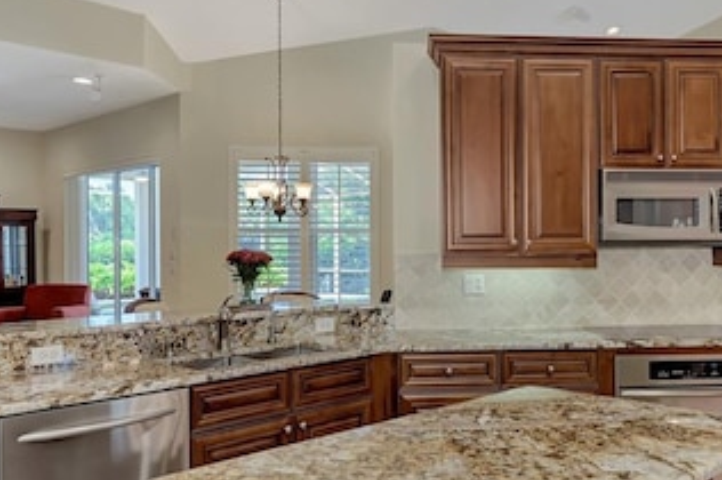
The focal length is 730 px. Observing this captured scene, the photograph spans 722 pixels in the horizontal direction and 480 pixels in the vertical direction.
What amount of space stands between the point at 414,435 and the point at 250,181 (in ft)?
19.9

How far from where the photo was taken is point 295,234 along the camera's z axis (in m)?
7.57

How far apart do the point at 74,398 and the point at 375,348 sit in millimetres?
1450

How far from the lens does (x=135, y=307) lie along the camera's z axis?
5403 millimetres

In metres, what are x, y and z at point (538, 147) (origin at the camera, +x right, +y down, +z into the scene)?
(0.95, -0.49, 3.76)

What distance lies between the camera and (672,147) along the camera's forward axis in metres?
3.70

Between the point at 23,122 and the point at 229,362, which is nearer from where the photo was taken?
the point at 229,362

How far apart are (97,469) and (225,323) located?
1.08 meters

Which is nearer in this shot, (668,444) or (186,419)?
(668,444)

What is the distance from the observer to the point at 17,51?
238 inches

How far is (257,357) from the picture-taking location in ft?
11.3

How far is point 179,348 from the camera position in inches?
134

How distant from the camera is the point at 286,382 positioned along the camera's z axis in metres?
3.18

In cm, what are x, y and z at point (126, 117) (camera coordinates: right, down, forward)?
(-250, -134, 852)

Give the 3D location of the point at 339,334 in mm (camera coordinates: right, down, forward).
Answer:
(-95, 502, 3920)

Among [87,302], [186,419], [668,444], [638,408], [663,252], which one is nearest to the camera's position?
[668,444]

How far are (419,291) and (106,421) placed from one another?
1982 mm

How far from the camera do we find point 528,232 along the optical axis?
377 centimetres

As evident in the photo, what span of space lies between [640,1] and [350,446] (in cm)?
560

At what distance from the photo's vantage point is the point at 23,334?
2.98 m

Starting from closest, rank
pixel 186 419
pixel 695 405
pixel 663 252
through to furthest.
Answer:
1. pixel 186 419
2. pixel 695 405
3. pixel 663 252

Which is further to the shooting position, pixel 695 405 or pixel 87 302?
pixel 87 302

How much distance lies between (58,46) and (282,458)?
17.2 ft
